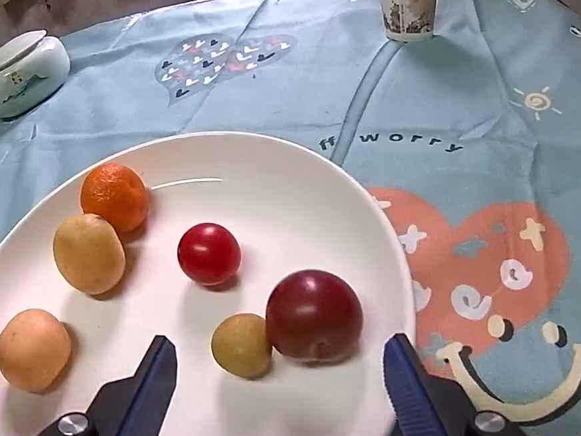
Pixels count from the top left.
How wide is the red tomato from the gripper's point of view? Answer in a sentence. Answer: The span of the red tomato from edge to edge is 3.3 cm.
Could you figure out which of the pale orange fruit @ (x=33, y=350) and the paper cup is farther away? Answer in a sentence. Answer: Comparing the paper cup and the pale orange fruit @ (x=33, y=350), the more distant object is the paper cup.
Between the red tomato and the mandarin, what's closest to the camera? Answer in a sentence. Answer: In this photo, of the red tomato and the mandarin, the one closer to the camera is the red tomato.
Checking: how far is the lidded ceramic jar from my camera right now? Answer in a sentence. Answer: The lidded ceramic jar is at a depth of 42.1 cm.
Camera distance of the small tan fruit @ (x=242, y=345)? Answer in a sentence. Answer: The distance from the camera to the small tan fruit @ (x=242, y=345) is 16.5 cm.
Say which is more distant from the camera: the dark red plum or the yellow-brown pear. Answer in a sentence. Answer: Between the dark red plum and the yellow-brown pear, the object deeper in the scene is the yellow-brown pear.
